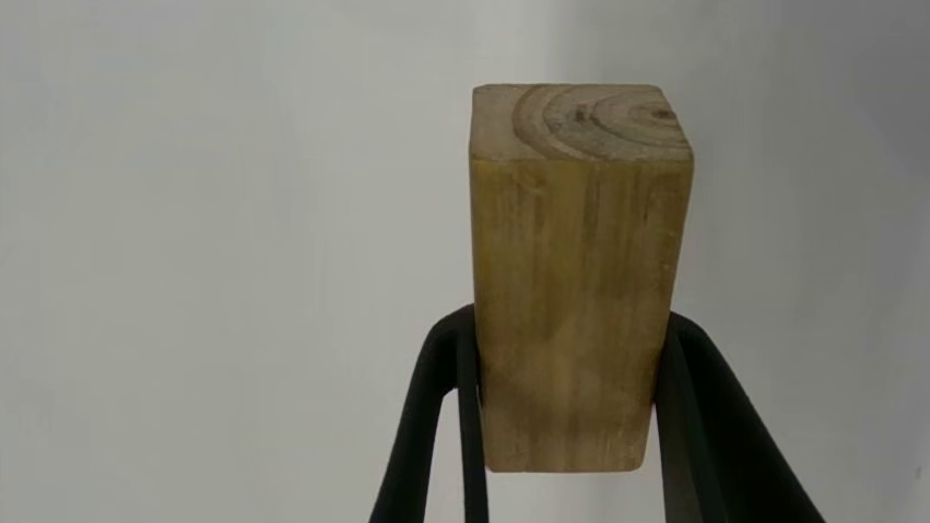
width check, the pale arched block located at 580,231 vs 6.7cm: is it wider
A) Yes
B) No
B

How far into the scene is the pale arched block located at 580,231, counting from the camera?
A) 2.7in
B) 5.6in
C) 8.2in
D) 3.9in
D

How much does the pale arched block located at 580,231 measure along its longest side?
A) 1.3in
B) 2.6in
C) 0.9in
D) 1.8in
B

